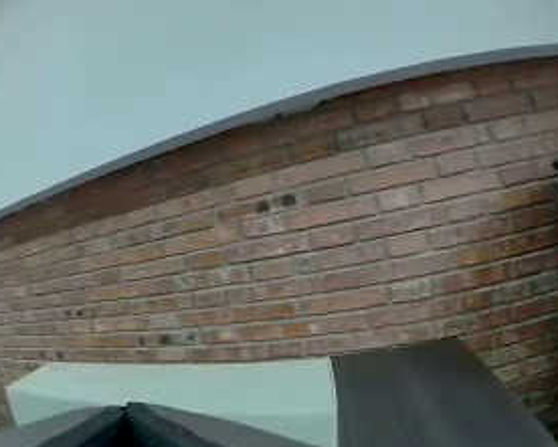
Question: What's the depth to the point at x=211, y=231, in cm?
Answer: Approximately 89.4 cm.

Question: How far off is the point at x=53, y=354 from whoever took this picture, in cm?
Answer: Estimated at 93.2 cm.

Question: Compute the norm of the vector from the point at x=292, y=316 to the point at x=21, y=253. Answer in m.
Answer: Approximately 1.081 m.

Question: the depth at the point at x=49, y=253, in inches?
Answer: Around 36.3 in.

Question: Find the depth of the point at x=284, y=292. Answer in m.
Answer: 0.889 m or so.

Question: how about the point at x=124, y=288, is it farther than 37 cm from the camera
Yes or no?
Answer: yes

